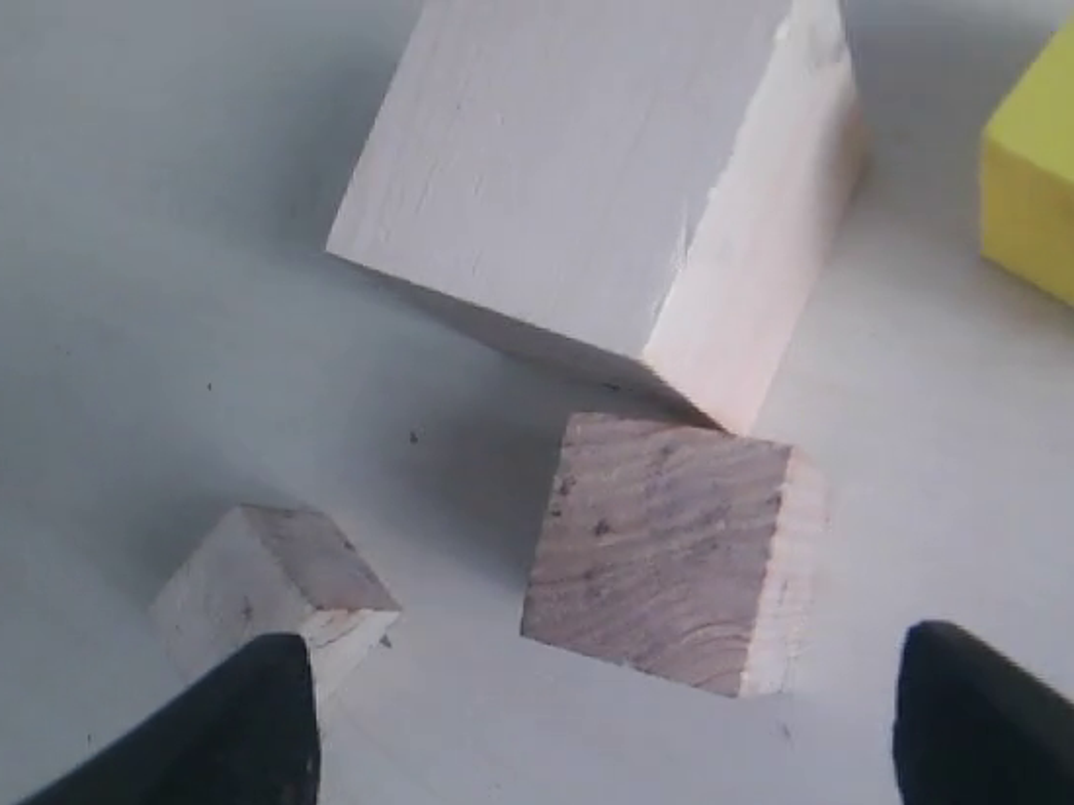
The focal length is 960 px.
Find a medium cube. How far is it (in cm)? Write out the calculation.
Location: (666, 550)
Endpoints: (650, 672), (701, 428)
Apparent size = √((701 − 650)² + (672 − 428)²) = 249 px
Physical size ≈ 4.9 cm
Depth = focal length × physical size / apparent size = 960 × 4.9 / 249 = 18.9 cm
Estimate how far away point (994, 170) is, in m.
0.183
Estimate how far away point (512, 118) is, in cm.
18.9
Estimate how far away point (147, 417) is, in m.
0.321
